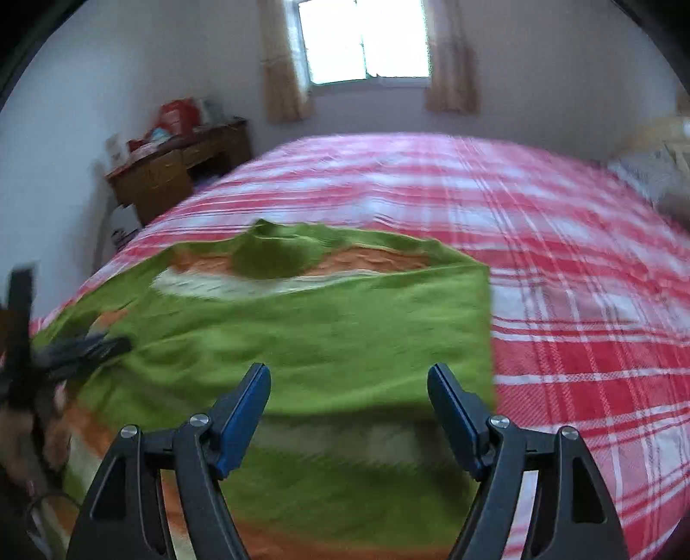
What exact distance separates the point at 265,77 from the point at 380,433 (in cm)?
235.7

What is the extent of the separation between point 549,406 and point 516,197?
40.0 centimetres

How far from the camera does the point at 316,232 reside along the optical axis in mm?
312

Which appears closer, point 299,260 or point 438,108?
point 299,260

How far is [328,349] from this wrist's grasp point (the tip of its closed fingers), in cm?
4.8

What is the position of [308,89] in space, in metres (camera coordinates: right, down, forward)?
(-0.317, -1.645, 1.598)

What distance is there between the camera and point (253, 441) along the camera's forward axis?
13.6cm

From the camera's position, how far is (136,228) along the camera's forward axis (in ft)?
4.482

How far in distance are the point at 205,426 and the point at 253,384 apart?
2.9cm

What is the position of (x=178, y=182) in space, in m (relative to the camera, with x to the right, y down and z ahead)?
(-1.119, -0.758, 1.364)

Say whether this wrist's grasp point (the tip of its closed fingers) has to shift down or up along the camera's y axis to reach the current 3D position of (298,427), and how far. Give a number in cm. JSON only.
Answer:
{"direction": "down", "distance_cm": 3.9}

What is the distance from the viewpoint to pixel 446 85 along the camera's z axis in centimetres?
126.5

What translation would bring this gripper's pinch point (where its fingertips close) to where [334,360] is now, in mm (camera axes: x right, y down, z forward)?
(-10, 4, 38)

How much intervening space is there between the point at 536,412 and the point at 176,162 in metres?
1.968

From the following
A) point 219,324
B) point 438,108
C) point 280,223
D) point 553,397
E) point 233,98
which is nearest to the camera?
point 553,397

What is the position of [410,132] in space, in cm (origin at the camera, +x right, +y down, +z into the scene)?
(46.8, -123.9, 167.3)

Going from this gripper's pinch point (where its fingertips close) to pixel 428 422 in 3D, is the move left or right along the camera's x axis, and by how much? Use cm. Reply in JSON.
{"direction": "right", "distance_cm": 4.5}

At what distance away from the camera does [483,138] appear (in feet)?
4.909

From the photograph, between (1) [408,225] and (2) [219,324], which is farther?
(1) [408,225]

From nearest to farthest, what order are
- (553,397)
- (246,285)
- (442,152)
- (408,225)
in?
(553,397) → (246,285) → (408,225) → (442,152)

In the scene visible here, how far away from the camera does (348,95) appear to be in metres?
1.602

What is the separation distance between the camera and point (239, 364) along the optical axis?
6.86 inches

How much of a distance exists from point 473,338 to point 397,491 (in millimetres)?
110

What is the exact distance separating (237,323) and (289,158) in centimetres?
76.4

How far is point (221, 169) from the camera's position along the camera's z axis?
6.064 feet

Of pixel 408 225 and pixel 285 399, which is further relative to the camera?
pixel 408 225

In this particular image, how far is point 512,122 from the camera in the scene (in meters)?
1.323
